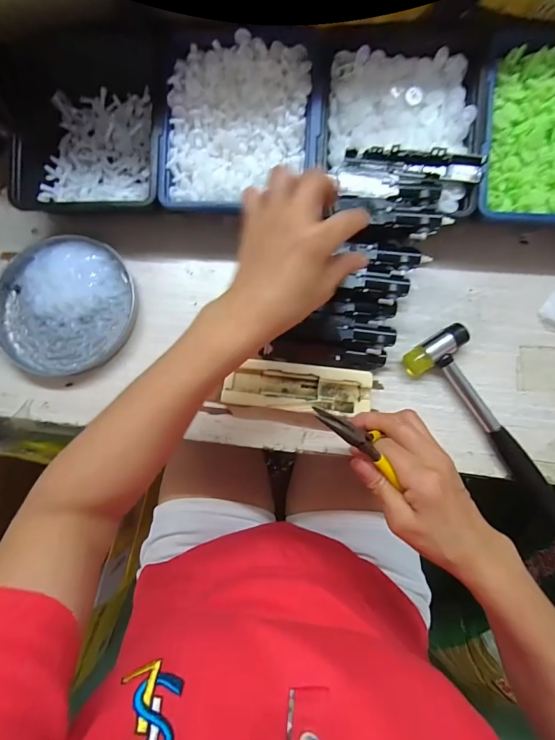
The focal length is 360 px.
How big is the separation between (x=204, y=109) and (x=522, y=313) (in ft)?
1.19

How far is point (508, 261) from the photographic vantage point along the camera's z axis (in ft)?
1.27

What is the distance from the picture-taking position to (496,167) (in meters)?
0.33

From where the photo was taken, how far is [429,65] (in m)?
0.33

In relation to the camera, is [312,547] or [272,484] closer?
[312,547]

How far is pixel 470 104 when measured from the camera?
320 millimetres

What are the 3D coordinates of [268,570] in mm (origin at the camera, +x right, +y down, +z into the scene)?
(-8, 190, 338)

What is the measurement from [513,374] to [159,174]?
1.278 feet

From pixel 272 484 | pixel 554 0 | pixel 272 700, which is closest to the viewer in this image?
pixel 272 700

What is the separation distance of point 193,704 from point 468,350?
0.35 m

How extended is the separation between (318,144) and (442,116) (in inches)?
4.72

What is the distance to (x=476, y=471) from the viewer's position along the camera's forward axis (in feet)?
1.10

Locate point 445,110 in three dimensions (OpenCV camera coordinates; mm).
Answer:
(156, -240, 330)

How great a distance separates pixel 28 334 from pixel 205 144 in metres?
0.27

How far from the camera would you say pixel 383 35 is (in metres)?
0.32

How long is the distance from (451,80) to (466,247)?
0.506 ft

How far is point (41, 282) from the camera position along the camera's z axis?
364mm

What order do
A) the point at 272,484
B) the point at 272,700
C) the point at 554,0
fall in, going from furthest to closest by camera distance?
the point at 272,484, the point at 554,0, the point at 272,700

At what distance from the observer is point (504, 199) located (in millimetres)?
328

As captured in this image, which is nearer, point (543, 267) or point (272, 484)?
point (543, 267)

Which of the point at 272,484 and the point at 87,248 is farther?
the point at 272,484

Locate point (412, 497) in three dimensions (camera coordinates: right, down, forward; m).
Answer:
(0.092, 0.087, 0.244)

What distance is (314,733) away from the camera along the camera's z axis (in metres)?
0.19
